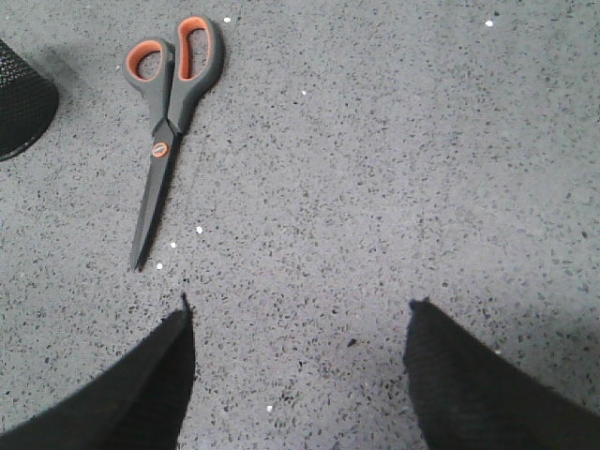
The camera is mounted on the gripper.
Query: From this vantage point, how far off is the spot at (131,191)? I need it in m. Tell me briefly.
Result: Depth: 0.302 m.
Query: In this picture, how far from the camera is the spot at (28,220)? I need it in m. Answer in a sentence.
Result: The camera is 0.316 m from the spot at (28,220).
Query: Could you tell me how far apart the spot at (157,65) and the spot at (131,191) really are? I need it in m. Tell me briefly.
Result: About 0.110 m apart.
Query: So how far away from us is the spot at (559,228) in this picture? I need it in m. Answer in a sentence.
Result: The camera is 0.219 m from the spot at (559,228).
Query: what is distance of the spot at (148,225) to the camera
I need it in m. Tell me briefly.
Result: Looks like 0.278 m.
Query: How much distance separates the camera from the spot at (157,65)? I need it in m. Tell me briefly.
Result: Somewhere near 0.352 m.
Query: What's the distance from my viewpoint to the spot at (562,384)? I need it in m. Tell me briefly.
Result: Somewhere near 0.191 m.
Query: Can you tell how far the spot at (95,54) is from the camera? I need it in m. Tell me briefly.
Result: Looks like 0.381 m.
